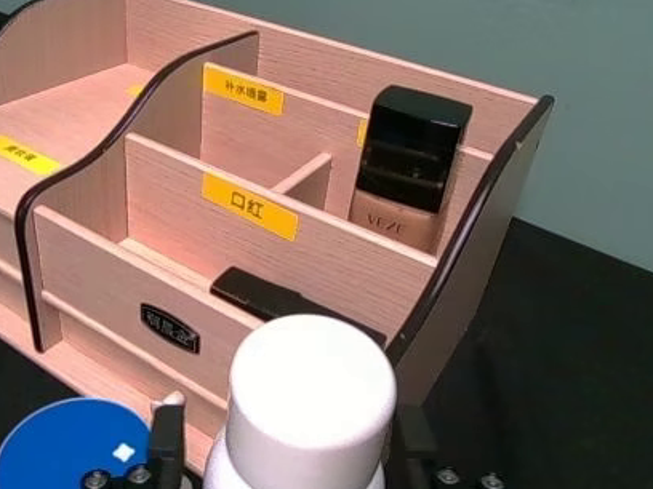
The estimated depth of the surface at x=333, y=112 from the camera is 30.0 cm.
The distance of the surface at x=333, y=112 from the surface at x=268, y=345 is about 18.7 cm.
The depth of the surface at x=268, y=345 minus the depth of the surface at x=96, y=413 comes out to -9.0 cm.
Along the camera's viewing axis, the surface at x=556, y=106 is 45.2 cm out.
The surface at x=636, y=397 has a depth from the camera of 34.8 cm.
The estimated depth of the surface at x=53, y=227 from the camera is 25.5 cm.
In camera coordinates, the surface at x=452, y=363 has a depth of 34.8 cm.
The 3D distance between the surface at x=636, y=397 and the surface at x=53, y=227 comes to 30.3 cm.
